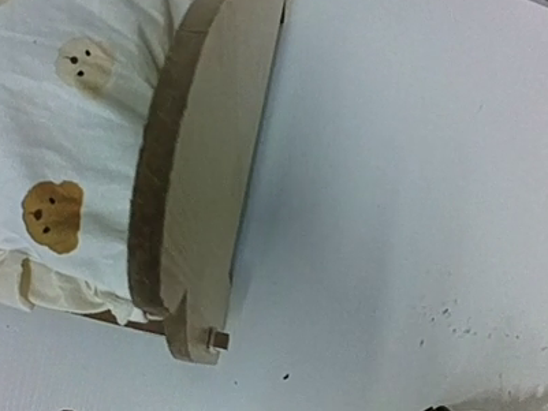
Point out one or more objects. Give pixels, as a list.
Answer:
- headboard [217,130]

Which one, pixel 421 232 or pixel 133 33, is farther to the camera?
pixel 421 232

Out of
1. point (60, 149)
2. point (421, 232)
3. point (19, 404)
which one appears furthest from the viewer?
point (421, 232)

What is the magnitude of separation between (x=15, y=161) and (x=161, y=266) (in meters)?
0.139

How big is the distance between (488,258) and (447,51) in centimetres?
22.3

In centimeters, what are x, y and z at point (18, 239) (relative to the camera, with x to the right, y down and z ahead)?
(-13.4, 1.8, 22.2)

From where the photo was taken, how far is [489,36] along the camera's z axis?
472 mm

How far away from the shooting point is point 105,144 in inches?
9.08

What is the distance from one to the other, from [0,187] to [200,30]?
0.494 ft

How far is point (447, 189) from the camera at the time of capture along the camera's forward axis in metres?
0.403

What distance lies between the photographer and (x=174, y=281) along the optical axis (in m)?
0.137

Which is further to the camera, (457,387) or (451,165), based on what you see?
(451,165)

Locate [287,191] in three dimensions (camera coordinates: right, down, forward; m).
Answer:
(0.011, -0.011, 0.390)

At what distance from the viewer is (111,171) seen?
0.763 feet

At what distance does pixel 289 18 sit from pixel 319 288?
0.274 meters

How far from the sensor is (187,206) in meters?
0.143

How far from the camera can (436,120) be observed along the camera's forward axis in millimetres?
426

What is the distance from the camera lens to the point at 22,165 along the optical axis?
0.692 ft
